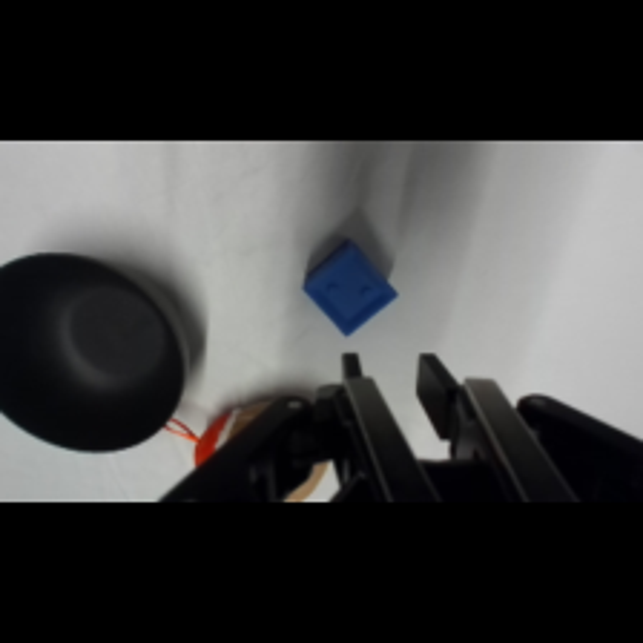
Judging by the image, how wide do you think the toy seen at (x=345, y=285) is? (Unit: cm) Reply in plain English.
The toy seen at (x=345, y=285) measures 5.0 cm across.

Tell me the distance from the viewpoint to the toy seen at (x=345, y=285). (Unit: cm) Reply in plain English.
From the look of it, the toy seen at (x=345, y=285) is 27.5 cm from the camera.

